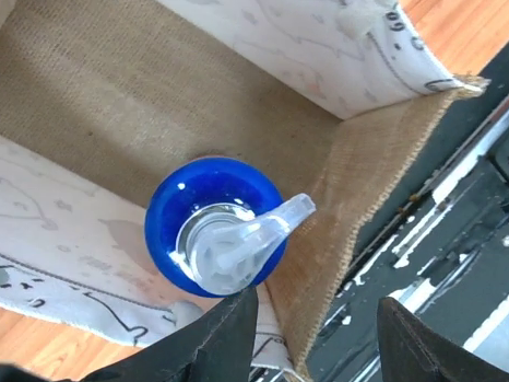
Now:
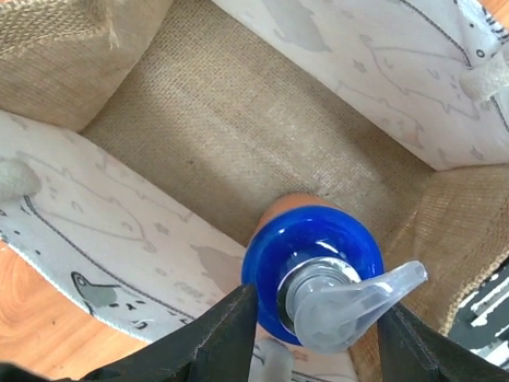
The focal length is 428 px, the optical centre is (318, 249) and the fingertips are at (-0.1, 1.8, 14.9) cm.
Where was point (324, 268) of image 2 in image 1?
[221, 214]
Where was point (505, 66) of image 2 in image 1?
[371, 0]
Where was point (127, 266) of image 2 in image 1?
[21, 245]
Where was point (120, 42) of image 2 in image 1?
out of view
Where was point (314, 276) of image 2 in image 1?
[210, 222]
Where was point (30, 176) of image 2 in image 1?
out of view
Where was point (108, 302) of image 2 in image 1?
out of view
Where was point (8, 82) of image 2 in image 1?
out of view
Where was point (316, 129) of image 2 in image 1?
[218, 88]
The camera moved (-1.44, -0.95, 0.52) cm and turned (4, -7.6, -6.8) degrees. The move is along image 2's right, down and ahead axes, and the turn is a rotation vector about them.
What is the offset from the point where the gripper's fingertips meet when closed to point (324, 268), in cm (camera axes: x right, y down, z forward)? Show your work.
Match in image 1: (221, 214)
Lens distortion: small
Without the rotation = (221, 214) rotated by (-4, 7.6, 6.8) degrees = (282, 237)
Disparity in x = 282 − 324 = -42 px
Pixels from centre = 282 − 318 = -36 px
Depth = (focal length × move right − pixels from centre × move ahead) ÷ disparity = (428 × (-1.44) − (-36) × 0.52) ÷ (-42) = (-616.32 − (-18.72)) ÷ (-42) = -597.6 ÷ (-42) = 14.2 cm
Right of the camera = (x − centre x) × depth ÷ focal length = (324 − 318) × 14.2 ÷ 428 = 0.2 cm
Down from the camera = (y − centre y) × depth ÷ focal length = (268 − 249) × 14.2 ÷ 428 = 0.6 cm
From the fingertips = (right, down, depth) − fingertips = (0.2, 0.6, 14.2) − (-0.1, 1.8, 14.9) = (0.3, -1.2, -0.7) cm
Between the fingers? maybe
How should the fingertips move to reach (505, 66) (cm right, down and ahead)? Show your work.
Match in image 1: (371, 0)
Lens distortion: small
Without the rotation = (371, 0) rotated by (-4, 7.6, 6.8) degrees = (454, 43)
Disparity in x = 454 − 505 = -51 px
Pixels from centre = 454 − 318 = 136 px
Depth = (focal length × move right − pixels from centre × move ahead) ÷ disparity = (428 × (-1.44) − 136 × 0.52) ÷ (-51) = (-616.32 − 70.72) ÷ (-51) = -687.04 ÷ (-51) = 13.5 cm
Right of the camera = (x − centre x) × depth ÷ focal length = (505 − 318) × 13.5 ÷ 428 = 5.9 cm
Down from the camera = (y − centre y) × depth ÷ focal length = (66 − 249) × 13.5 ÷ 428 = -5.8 cm
From the fingertips = (right, down, depth) − fingertips = (5.9, -5.8, 13.5) − (-0.1, 1.8, 14.9) = (6.0, -7.6, -1.4) cm
Between the fingers? no
